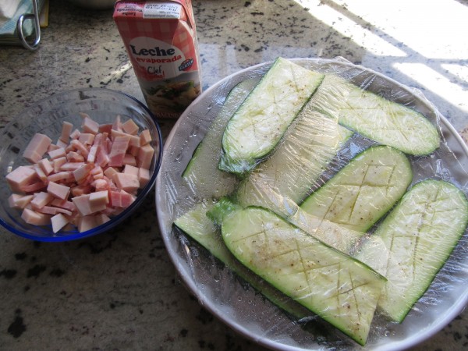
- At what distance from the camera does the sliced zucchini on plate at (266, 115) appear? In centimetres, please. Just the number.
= 41.4
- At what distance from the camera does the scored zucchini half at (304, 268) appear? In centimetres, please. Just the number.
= 34.3
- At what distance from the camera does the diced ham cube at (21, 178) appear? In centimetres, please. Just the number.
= 39.1
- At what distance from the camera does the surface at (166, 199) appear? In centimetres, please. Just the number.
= 39.1
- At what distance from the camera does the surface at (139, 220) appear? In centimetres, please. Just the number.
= 41.4
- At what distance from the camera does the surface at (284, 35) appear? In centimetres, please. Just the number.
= 53.8
